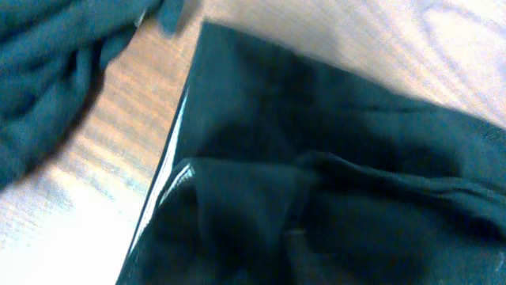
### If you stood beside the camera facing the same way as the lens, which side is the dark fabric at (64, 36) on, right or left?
left

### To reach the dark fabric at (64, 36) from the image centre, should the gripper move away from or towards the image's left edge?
towards

